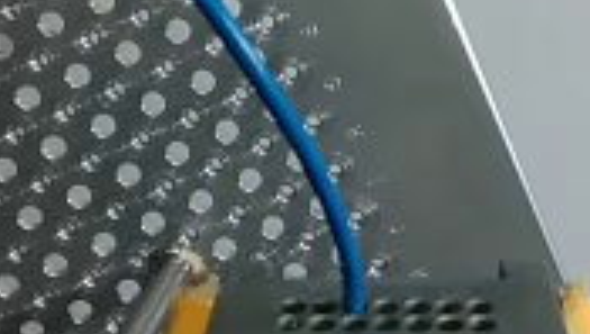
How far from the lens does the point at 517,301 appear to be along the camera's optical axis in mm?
115

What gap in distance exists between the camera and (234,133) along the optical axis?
0.373 metres

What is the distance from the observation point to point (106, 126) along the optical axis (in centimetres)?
37.6

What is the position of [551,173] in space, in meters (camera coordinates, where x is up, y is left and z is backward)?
(-0.003, -0.096, -0.376)

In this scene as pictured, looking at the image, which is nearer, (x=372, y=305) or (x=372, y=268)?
(x=372, y=305)

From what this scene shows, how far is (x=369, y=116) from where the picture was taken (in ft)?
1.216

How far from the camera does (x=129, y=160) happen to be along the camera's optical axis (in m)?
0.379

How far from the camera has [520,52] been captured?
0.371 metres

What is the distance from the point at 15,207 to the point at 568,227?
0.207 metres

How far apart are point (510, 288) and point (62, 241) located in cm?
29.2

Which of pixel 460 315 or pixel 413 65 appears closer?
pixel 460 315

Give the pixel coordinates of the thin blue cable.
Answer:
[251,69]

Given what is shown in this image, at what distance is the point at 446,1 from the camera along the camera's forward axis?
36.2 cm

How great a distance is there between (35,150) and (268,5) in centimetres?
10.1

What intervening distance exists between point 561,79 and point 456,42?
1.69 inches

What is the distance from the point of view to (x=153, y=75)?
372 millimetres

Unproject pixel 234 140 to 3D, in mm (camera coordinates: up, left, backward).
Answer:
(10, 22, -375)
